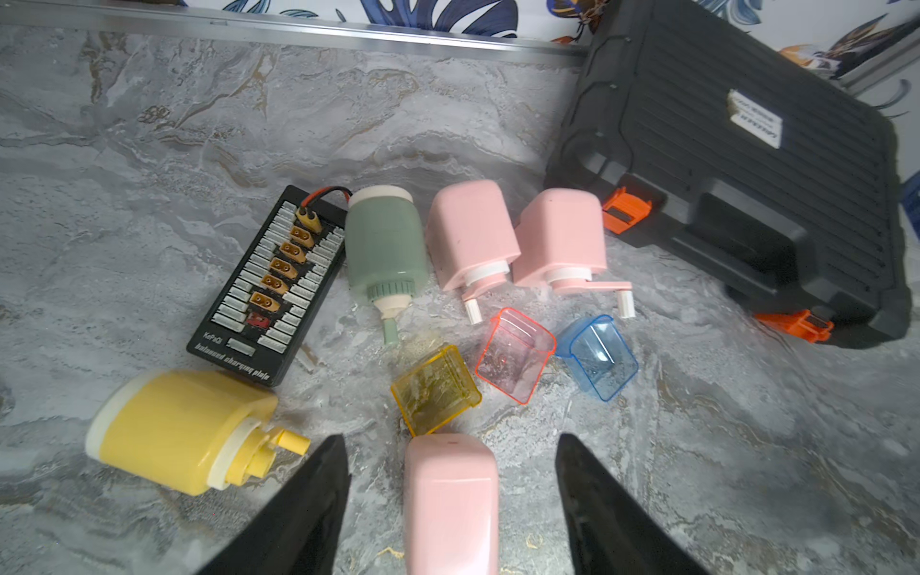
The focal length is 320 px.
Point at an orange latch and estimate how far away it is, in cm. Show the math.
Pixel: (624, 202)
Endpoints: (609, 197), (636, 223)
Apparent span = sqrt((636 - 609)^2 + (223 - 197)^2) = 37 px
Physical span: about 3.6 cm
Depth = focal length * physical span / apparent span = 320 * 3.6 / 37 = 31.1 cm
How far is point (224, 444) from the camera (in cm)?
17.2
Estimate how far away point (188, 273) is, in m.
0.259
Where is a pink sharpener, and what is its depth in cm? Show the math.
Pixel: (471, 238)
Endpoints: (452, 185), (487, 290)
Apparent span = sqrt((487 - 452)^2 + (290 - 185)^2) = 111 px
Physical span: about 7.8 cm
Depth = focal length * physical span / apparent span = 320 * 7.8 / 111 = 22.5 cm
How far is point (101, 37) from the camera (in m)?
0.295
